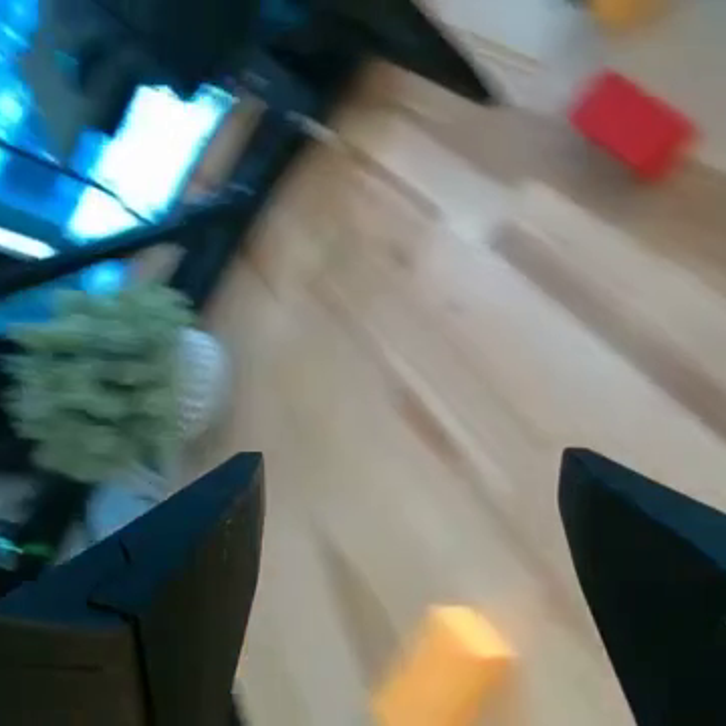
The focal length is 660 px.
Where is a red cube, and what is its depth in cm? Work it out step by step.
Position in the image: (624, 119)
Endpoints: (612, 151), (652, 96)
Apparent span = sqrt((652 - 612)**2 + (151 - 96)**2) = 68 px
True span ~ 3.0 cm
Distance = focal length * true span / apparent span = 660 * 3.0 / 68 = 29.1 cm
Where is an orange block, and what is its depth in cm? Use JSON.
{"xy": [454, 666], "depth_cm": 28.1}
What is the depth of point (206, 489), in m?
0.090
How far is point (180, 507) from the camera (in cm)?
8.4
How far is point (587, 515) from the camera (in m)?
0.094
